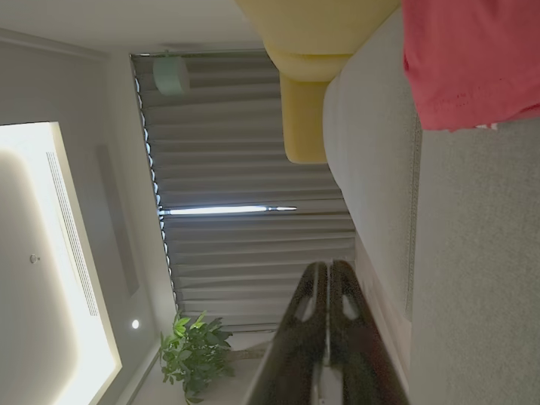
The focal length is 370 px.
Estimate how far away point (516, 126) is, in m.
0.193
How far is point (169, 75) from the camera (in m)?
2.898
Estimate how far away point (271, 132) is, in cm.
352.3
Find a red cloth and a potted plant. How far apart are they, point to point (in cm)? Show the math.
Red cloth: pixel (537, 16), depth: about 11.7 cm
Potted plant: pixel (194, 348), depth: about 328.7 cm
Difference across the image: about 158.1 cm
Depth difference = 328.7 - 11.7 = 317.0 cm
Distance = sqrt(difference across the image^2 + depth difference^2) = sqrt(158.1^2 + 317.0^2) = 354.2 cm
